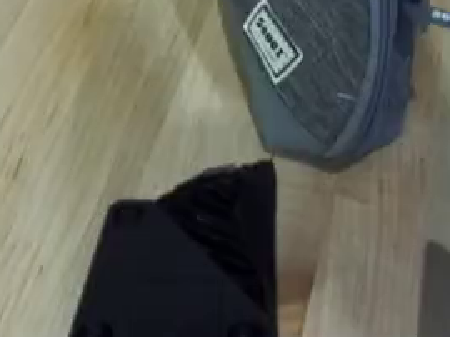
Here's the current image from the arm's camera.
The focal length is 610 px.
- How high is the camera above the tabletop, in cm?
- Roughly 27.2 cm.
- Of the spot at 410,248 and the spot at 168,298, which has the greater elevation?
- The spot at 168,298.
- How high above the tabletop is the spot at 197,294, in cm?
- Roughly 18.0 cm.
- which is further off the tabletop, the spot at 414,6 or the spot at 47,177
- The spot at 414,6.
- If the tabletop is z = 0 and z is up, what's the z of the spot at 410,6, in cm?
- Roughly 8.1 cm.
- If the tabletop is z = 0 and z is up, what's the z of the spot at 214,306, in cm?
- Roughly 18.2 cm.
